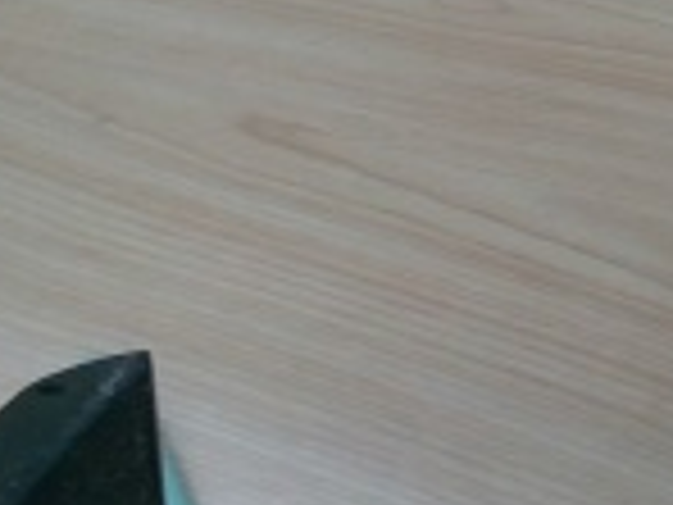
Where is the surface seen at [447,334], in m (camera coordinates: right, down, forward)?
(0.024, 0.017, 0.205)

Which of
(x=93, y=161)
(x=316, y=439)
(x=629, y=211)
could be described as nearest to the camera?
(x=316, y=439)

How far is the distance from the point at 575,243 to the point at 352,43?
0.274 ft

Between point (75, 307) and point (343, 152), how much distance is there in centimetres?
7.0

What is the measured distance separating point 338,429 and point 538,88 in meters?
0.100

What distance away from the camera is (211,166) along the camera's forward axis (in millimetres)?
242

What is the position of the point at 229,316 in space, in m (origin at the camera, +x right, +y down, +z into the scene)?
(-0.022, 0.014, 0.216)

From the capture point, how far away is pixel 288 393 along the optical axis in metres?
0.203

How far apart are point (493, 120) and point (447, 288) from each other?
49 mm

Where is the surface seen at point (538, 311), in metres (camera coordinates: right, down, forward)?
(0.043, 0.012, 0.205)

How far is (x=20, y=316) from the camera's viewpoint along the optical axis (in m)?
0.225

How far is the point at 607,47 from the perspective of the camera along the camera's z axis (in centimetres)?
24.5

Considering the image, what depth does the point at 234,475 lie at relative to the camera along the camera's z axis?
19.4 cm

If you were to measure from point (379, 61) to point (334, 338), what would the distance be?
81mm

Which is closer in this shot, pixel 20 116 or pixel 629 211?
pixel 629 211

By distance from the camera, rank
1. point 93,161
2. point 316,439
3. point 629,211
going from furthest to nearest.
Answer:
point 93,161, point 629,211, point 316,439

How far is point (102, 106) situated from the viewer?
0.259 meters

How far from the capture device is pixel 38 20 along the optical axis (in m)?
0.281

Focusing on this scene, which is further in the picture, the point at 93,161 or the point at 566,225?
the point at 93,161

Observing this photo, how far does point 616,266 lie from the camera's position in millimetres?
208

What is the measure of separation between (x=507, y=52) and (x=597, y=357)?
90mm

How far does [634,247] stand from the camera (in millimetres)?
210

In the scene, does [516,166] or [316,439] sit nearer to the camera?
[316,439]
